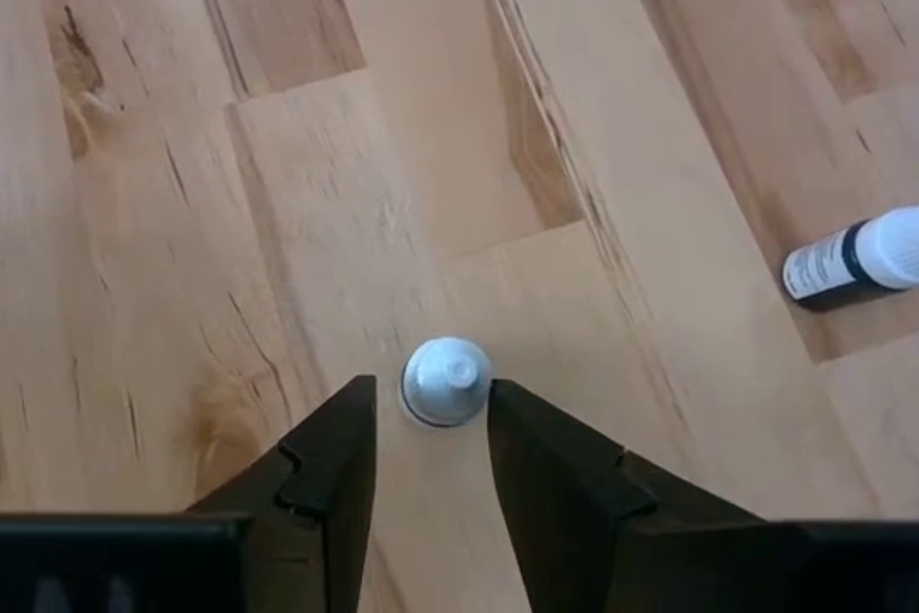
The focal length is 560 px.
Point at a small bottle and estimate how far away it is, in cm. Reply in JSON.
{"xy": [872, 262], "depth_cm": 12.5}
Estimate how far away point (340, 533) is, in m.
0.066
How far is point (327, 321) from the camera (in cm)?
14.6
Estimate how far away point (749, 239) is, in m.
0.153
